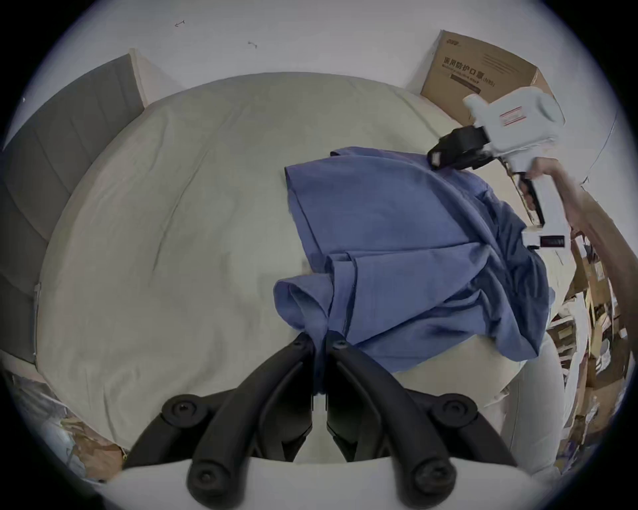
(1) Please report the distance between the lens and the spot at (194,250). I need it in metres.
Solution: Around 0.159 meters.
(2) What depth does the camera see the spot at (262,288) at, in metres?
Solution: The spot at (262,288) sits about 0.154 meters away.
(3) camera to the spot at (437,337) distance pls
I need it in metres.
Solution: The camera is 0.148 meters from the spot at (437,337).
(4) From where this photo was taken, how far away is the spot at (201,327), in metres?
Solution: The camera is 0.131 meters from the spot at (201,327).
